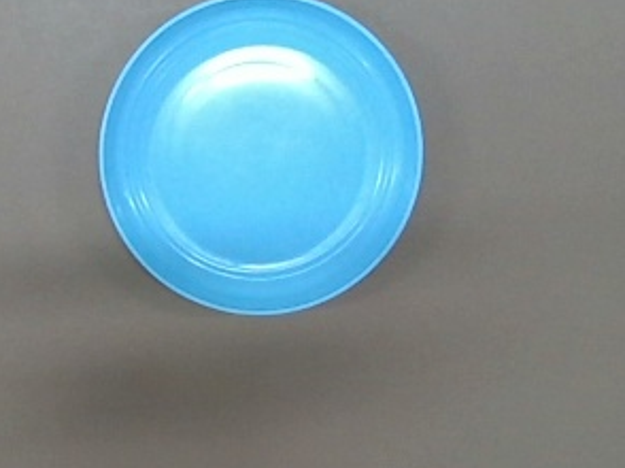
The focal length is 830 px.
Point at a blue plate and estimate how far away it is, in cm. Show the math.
Pixel: (262, 154)
Edges: (98, 154), (424, 154)
Apparent size = 424 - 98 = 326 px
Real size: about 19.9 cm
Distance = focal length * real size / apparent size = 830 * 19.9 / 326 = 50.7 cm
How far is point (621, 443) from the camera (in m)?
0.563
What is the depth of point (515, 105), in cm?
52.2
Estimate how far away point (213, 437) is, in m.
0.562
